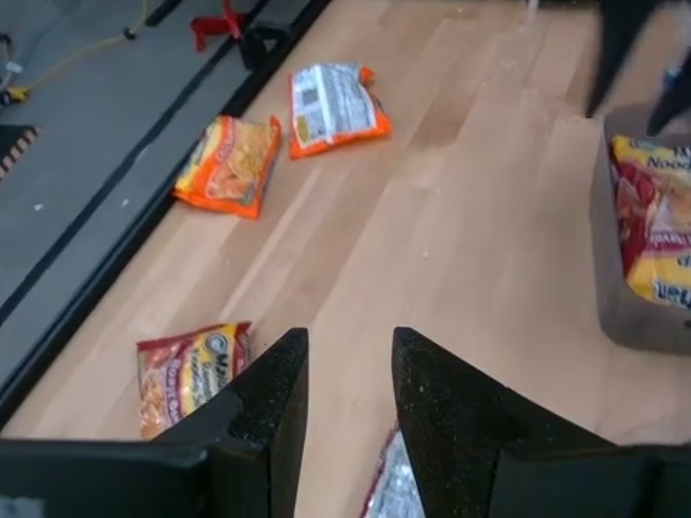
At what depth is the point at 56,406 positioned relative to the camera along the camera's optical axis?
0.43m

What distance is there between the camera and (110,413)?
0.42m

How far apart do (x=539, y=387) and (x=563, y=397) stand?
0.02m

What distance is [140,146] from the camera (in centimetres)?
201.0

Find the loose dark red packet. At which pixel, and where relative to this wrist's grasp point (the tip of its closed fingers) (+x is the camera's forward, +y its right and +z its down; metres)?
(183, 377), offset (0.270, -0.137, 0.080)

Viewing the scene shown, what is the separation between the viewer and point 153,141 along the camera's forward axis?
79.32 inches

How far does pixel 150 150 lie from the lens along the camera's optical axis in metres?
1.98

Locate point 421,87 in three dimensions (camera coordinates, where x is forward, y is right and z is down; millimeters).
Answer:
(601, 94, -218)

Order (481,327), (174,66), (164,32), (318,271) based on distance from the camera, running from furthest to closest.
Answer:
(164,32) > (174,66) > (318,271) > (481,327)

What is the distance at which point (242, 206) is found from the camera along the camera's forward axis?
52.2 cm

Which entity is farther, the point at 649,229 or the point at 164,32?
the point at 164,32

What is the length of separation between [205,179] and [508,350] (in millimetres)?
364

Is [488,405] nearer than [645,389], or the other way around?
[488,405]

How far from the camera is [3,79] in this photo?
2551mm

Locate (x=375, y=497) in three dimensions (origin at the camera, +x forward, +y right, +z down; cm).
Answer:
(31.8, 2.0, 16.3)

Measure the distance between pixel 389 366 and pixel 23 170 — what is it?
235.5 centimetres

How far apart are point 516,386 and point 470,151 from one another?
264 mm

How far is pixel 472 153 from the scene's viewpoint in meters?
0.53
